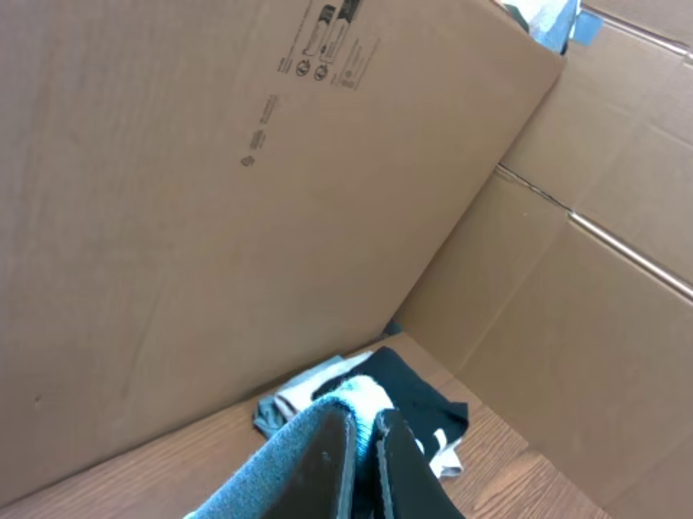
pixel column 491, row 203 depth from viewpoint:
951 millimetres
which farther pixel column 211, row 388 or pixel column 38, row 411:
pixel column 211, row 388
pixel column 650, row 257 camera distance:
776 millimetres
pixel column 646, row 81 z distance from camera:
746 millimetres
